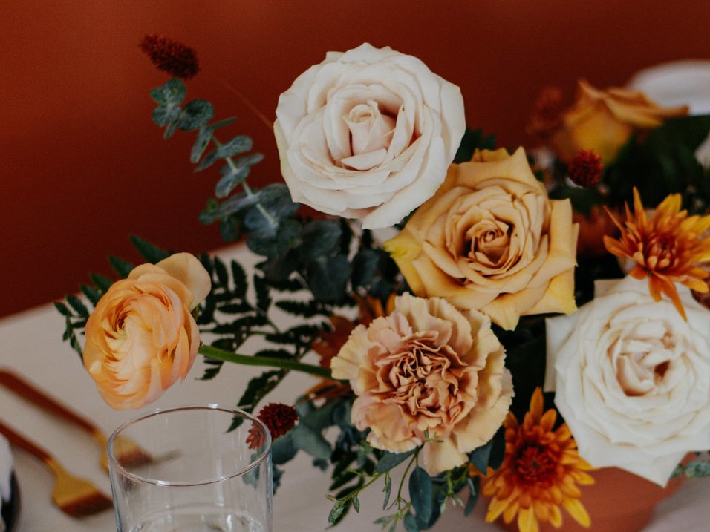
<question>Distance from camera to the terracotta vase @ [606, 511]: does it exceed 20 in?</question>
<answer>yes</answer>
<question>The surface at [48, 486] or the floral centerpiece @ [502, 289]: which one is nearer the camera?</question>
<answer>the floral centerpiece @ [502, 289]</answer>
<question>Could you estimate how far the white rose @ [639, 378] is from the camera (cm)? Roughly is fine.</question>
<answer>82 cm</answer>
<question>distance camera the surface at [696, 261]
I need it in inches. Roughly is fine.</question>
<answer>32 in</answer>
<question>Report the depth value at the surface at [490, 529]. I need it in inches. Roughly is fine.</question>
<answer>37 in</answer>
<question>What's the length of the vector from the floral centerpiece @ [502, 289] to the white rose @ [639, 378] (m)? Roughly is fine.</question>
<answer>0.08 m</answer>
